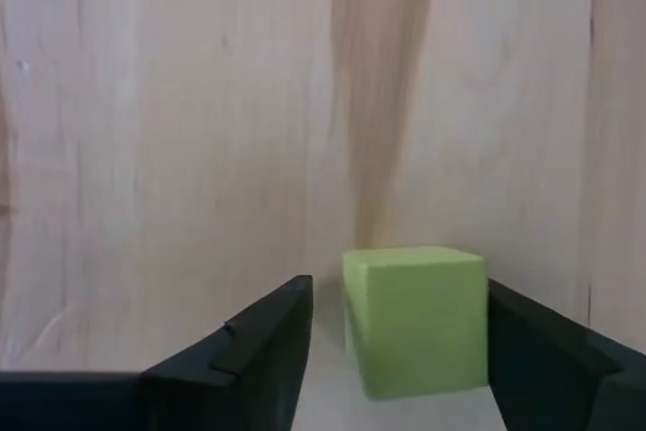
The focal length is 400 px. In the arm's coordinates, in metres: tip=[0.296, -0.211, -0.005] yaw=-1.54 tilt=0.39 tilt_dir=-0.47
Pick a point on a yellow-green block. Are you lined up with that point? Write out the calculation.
Yellow-green block: at (417, 286)
Spot straight below the gripper: (398, 296)
Offset right in the picture ~ -0.004 m
Offset up in the picture ~ 0.007 m
Picture right, in the arm's axes = (cos(yaw), sin(yaw)) = (cos(-1.54), sin(-1.54)) = (0.031, -1.000)
Picture up, in the arm's axes = (-sin(yaw), cos(yaw)) = (1.000, 0.031)
Move = offset right * picture right + offset up * picture up = -0.004 * (0.031, -1.000) + 0.007 * (1.000, 0.031) = (0.007, 0.004) m
Goal = tip + move = (0.296, -0.211) + (0.007, 0.004) = (0.303, -0.207) m
Length of the move = sqrt(0.007**2 + 0.004**2) = 0.008 m
Lined up (within 0.02 m)? 0.008 < 0.02, so yes
